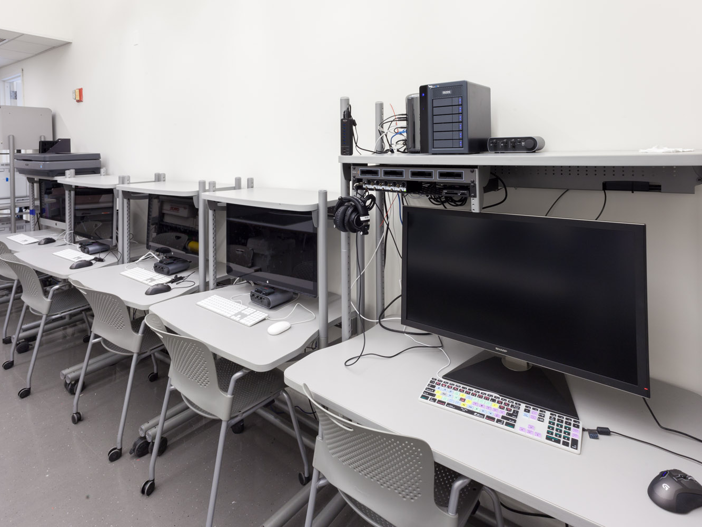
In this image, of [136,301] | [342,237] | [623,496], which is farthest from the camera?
[136,301]

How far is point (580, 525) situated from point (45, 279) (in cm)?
473

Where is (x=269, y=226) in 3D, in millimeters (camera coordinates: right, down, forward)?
(-422, -189, 2208)

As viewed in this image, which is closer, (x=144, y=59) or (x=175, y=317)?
(x=175, y=317)

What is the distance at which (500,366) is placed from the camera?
1.51 metres

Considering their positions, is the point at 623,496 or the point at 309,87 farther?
the point at 309,87

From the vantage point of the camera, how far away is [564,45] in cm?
149

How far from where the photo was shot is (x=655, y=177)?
4.31 feet

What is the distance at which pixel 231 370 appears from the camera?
2093mm

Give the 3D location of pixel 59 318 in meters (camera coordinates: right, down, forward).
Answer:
(-2.52, 0.48, 3.70)

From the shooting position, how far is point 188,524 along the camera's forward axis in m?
1.80

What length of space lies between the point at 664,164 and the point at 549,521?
4.65 feet

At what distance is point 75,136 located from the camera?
14.3 ft

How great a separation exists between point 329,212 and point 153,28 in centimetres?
238

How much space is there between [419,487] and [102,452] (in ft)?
6.27

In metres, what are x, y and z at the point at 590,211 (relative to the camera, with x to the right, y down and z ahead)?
(0.85, -0.18, 1.50)

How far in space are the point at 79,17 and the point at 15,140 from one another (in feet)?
4.51

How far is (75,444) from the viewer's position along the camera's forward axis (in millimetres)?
2302

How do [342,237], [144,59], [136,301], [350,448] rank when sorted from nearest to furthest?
[350,448], [342,237], [136,301], [144,59]

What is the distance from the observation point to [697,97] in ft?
4.19

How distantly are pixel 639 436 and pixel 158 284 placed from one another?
230 cm

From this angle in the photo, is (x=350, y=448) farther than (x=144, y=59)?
No

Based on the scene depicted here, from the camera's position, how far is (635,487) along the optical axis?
38.5 inches
